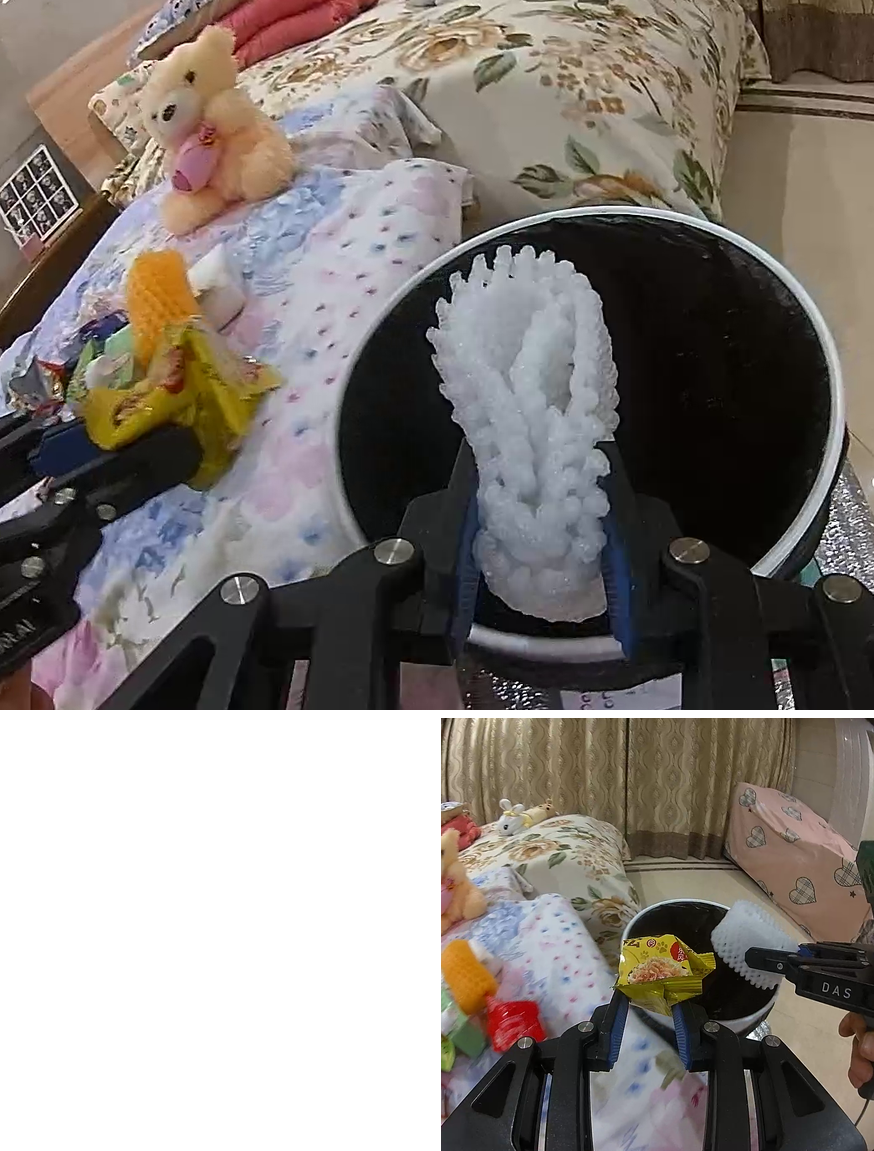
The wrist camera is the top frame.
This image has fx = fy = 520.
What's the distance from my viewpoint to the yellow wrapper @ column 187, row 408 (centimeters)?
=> 27.0 cm.
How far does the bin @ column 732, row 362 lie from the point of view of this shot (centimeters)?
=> 21.9 cm.
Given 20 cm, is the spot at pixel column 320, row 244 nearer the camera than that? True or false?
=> False.
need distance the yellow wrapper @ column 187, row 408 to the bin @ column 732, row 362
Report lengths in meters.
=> 0.290 m.
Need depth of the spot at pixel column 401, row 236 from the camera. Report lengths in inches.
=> 14.0 in.
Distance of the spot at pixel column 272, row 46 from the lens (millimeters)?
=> 1035 mm.
